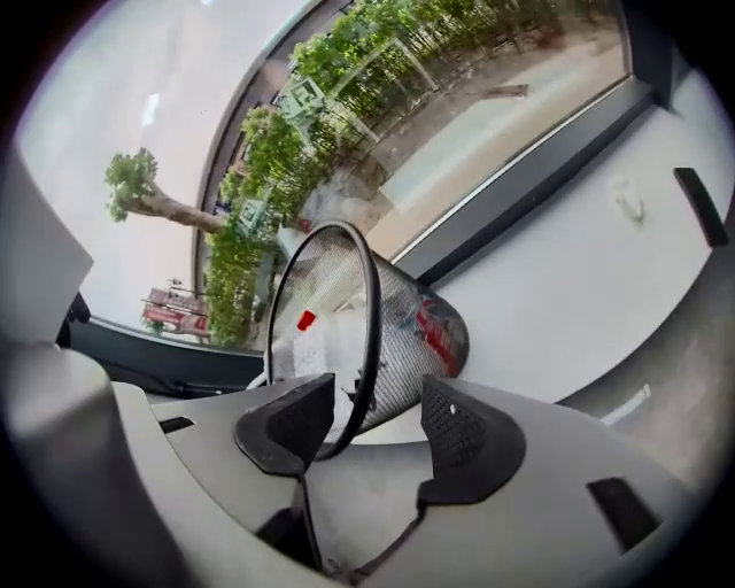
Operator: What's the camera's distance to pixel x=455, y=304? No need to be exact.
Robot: 11 inches
